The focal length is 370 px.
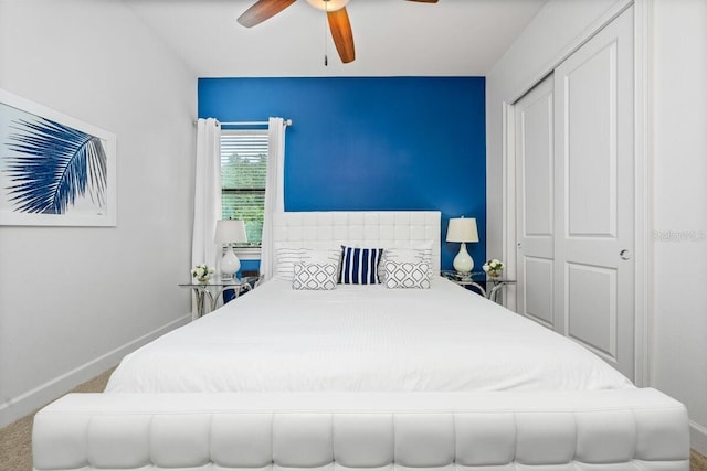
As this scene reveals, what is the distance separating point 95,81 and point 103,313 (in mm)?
1619

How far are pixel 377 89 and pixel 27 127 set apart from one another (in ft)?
9.64

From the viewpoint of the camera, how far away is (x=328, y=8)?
2240 millimetres

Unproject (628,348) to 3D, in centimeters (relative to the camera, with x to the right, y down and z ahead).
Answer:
(155, 64, 209)

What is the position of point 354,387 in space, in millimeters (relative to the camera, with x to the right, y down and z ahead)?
(2, 536, 1301)

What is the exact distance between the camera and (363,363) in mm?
1324

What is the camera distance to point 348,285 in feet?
10.2

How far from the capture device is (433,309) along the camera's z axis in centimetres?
205

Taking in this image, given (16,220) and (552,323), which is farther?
(552,323)

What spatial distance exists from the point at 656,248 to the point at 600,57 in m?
1.22

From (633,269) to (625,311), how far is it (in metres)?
0.26

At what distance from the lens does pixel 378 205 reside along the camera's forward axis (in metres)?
3.92

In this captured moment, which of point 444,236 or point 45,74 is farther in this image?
point 444,236

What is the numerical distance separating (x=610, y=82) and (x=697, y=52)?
20.5 inches

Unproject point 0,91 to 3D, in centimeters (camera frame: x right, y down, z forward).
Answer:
(-177, -72, 185)

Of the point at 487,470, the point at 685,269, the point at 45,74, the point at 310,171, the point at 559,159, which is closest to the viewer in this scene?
the point at 487,470

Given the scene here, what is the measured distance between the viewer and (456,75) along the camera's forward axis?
154 inches

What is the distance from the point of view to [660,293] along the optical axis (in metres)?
1.89

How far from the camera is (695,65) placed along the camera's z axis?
1689 mm

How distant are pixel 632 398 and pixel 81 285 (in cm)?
296

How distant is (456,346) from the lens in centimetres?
140

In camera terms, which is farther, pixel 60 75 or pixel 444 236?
pixel 444 236

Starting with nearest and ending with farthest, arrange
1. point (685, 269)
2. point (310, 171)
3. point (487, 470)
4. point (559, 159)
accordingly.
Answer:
point (487, 470)
point (685, 269)
point (559, 159)
point (310, 171)
